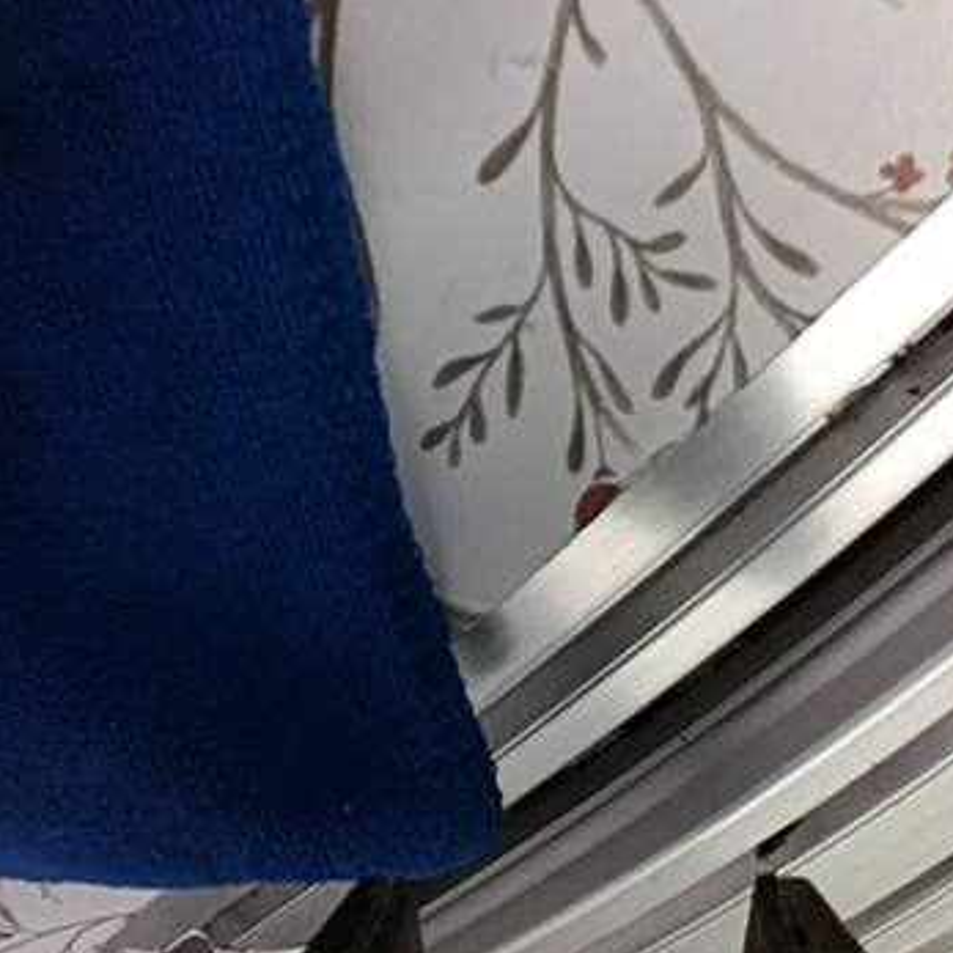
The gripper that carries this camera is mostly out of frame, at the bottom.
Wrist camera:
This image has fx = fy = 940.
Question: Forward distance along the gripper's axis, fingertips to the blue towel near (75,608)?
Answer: 2.1 centimetres

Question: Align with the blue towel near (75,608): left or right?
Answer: left

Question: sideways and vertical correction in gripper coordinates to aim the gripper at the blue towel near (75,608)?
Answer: left 6.2 centimetres / up 2.5 centimetres

